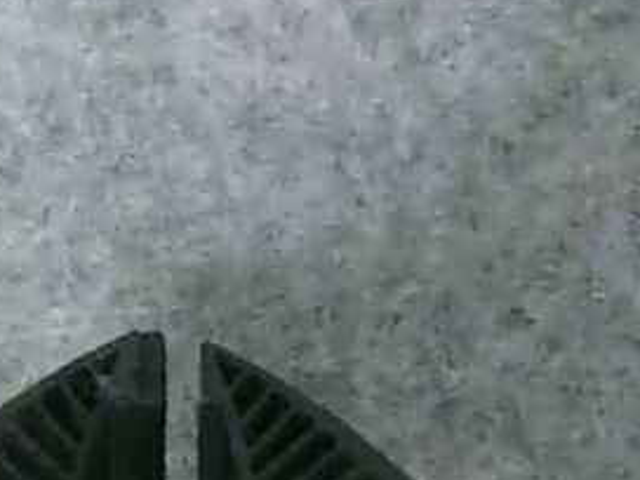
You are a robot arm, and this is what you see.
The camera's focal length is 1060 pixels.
quick check: point (x=276, y=424) or point (x=476, y=76) closer to cam? Answer: Pretty sure it's point (x=276, y=424).
What's the camera's distance to point (x=492, y=354)? Answer: Roughly 14.2 cm from the viewpoint.
What's the depth to point (x=135, y=60)? Answer: Looks like 14.2 cm.
depth from camera for point (x=38, y=205) Answer: It's about 14.0 cm away.
How far away does point (x=342, y=309) sit from the point where this was shot? Answer: Close to 14.1 cm.
Estimate, in the real 3D scene, the distance from point (x=38, y=205) to point (x=342, y=309). Answer: Roughly 4.3 cm.
Depth estimate for point (x=15, y=175), please. Answer: 14.0 cm, roughly.
